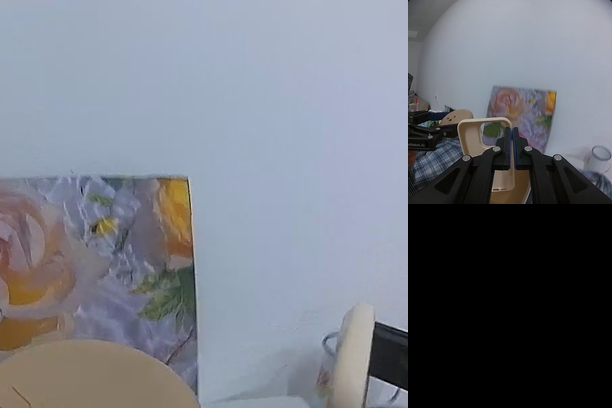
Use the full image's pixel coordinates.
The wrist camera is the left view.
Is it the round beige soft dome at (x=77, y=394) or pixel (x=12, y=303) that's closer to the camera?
The round beige soft dome at (x=77, y=394)
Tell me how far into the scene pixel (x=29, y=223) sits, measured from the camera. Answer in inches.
Approx. 13.2 inches
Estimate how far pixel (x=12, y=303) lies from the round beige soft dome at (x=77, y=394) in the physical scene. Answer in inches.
Approx. 9.7 inches
